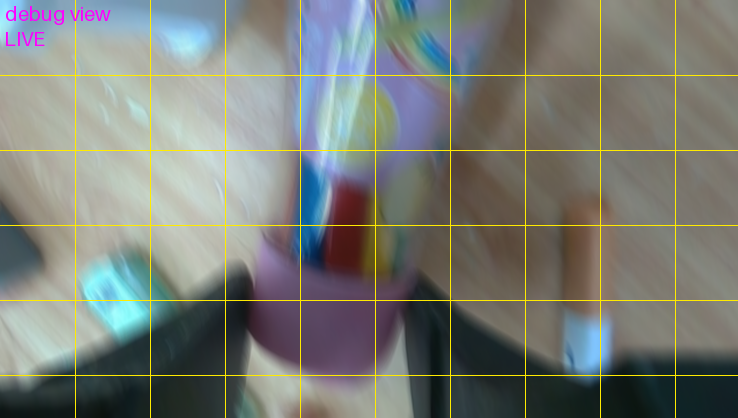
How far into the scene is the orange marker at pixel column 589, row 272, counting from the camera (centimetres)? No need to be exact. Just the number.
14
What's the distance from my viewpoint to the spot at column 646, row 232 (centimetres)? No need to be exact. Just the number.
14
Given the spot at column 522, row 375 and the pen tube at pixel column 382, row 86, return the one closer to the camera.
spot at column 522, row 375
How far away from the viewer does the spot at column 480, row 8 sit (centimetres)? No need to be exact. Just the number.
10
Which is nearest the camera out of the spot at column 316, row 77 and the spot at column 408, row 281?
spot at column 316, row 77
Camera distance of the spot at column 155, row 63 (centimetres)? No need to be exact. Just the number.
16
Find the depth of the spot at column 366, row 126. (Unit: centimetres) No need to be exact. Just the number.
10
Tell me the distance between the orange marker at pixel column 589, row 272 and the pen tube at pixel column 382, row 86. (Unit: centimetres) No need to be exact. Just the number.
8
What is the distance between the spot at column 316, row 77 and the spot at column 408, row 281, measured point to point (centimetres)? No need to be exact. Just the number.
5
